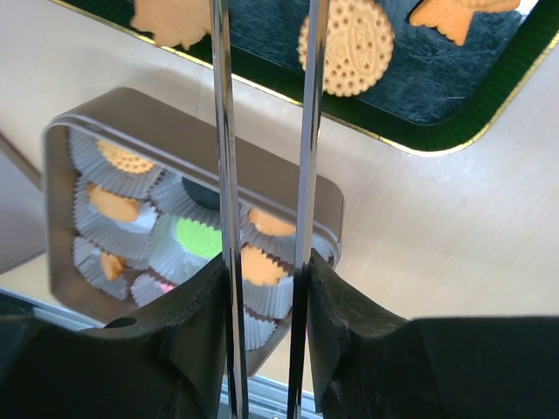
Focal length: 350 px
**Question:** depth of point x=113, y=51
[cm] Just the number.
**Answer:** 21.4

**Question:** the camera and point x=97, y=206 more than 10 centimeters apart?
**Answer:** yes

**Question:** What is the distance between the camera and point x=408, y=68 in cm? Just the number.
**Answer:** 18.1

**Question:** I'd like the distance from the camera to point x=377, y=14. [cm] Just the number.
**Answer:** 16.3

